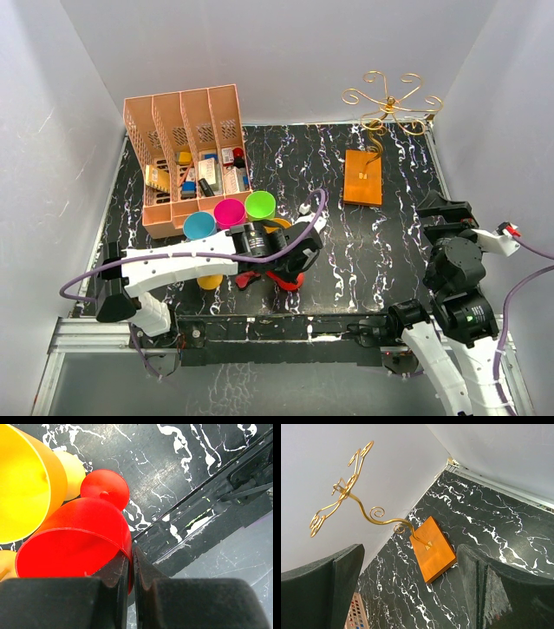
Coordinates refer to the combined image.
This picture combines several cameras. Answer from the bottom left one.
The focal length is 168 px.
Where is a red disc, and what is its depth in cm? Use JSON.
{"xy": [105, 488], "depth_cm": 25.5}
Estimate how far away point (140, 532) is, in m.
0.311
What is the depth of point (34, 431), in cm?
23.8
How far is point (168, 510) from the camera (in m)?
0.305
